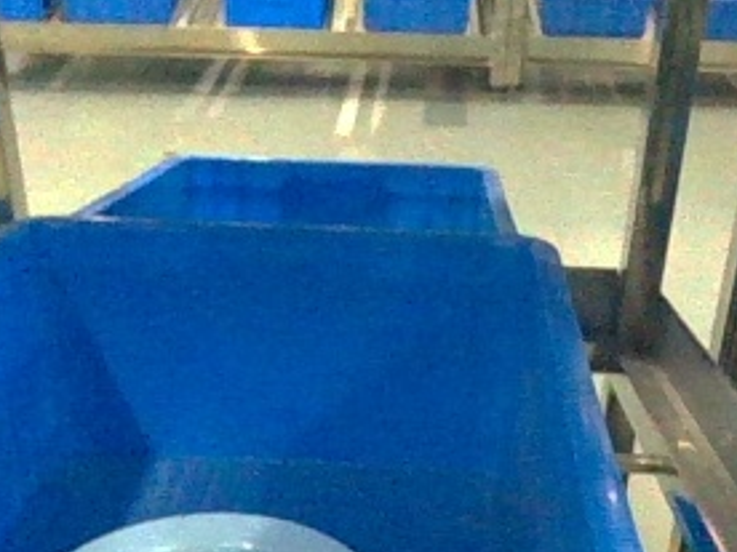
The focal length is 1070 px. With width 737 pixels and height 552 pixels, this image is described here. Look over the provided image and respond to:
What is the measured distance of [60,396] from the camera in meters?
0.68

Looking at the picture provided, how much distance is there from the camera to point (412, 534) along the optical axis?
63.0cm

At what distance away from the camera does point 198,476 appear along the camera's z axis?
27.17 inches

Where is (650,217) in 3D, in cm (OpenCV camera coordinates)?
(27.8, -5.7, 106.3)

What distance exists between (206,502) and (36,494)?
0.10 metres

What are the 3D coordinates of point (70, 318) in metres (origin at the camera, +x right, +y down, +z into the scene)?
(-0.186, 0.028, 0.679)

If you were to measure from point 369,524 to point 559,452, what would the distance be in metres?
0.23

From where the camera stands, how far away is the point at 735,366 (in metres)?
1.06

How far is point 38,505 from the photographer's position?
2.136 feet

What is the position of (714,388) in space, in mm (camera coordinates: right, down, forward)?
(288, 94, 881)

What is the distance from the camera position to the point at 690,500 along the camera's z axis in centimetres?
82.1

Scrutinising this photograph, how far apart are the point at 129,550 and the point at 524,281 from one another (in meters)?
0.28

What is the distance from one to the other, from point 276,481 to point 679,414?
41.6 centimetres

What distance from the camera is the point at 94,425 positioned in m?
0.70

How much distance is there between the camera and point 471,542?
61.8 cm

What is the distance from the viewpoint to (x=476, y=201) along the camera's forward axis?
3.623 ft

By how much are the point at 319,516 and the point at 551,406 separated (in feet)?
0.71
